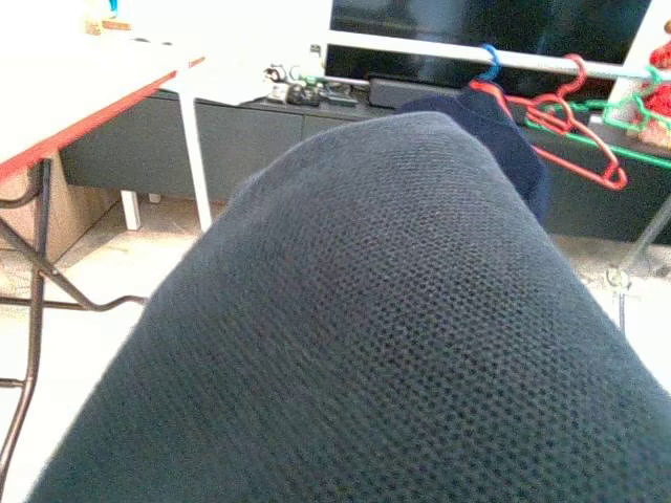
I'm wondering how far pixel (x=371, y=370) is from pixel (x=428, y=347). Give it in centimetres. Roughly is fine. The distance is about 1 cm.
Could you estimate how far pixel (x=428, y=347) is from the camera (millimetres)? Depth: 65 mm.
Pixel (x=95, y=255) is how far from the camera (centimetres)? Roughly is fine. Roughly 149 cm.
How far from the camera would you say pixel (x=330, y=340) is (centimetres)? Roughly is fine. Somewhere near 7 cm.
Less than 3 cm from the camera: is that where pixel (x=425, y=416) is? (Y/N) N
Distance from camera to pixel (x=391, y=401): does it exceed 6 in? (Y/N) N
